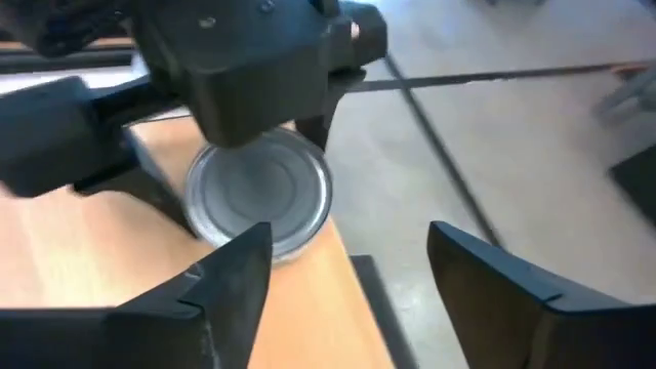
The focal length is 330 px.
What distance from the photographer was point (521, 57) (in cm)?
236.2

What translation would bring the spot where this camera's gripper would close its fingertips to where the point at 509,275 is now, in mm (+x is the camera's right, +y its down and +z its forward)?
(28, 1, -39)

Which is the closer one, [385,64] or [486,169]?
[486,169]

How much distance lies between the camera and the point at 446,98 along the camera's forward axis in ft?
6.29

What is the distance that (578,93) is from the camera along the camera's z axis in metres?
2.30

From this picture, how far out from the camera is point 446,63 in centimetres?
210.7

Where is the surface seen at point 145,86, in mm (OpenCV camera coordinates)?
(-87, -46, 157)

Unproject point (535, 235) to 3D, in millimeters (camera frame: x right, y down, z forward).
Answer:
(981, 240, 1554)

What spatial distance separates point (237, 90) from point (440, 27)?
260.4 centimetres

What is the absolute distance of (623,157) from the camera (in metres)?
2.03

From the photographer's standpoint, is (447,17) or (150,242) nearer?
(150,242)

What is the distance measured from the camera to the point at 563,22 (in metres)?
2.84

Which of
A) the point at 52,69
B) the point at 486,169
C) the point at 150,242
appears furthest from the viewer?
the point at 486,169

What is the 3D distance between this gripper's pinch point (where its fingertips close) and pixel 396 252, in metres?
1.27

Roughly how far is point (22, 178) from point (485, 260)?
16.4cm

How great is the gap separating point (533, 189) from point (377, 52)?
184.0 cm

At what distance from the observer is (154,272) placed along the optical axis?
19.9cm

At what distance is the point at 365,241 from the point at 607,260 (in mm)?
1231

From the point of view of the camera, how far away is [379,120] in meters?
1.69

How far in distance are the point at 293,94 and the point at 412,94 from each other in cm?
187.2

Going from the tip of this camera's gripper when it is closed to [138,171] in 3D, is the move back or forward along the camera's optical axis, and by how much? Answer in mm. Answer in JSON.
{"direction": "forward", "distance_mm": 46}

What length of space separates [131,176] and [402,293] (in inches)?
48.35

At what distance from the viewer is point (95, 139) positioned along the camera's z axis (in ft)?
0.45

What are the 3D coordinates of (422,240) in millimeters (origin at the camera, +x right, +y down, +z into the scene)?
(400, 234, 1390)

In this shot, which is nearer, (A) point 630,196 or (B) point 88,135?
(B) point 88,135

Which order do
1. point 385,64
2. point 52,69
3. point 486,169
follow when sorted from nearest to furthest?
point 52,69 < point 486,169 < point 385,64

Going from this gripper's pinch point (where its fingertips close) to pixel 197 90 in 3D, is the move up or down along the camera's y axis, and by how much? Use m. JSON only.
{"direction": "up", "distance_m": 0.048}
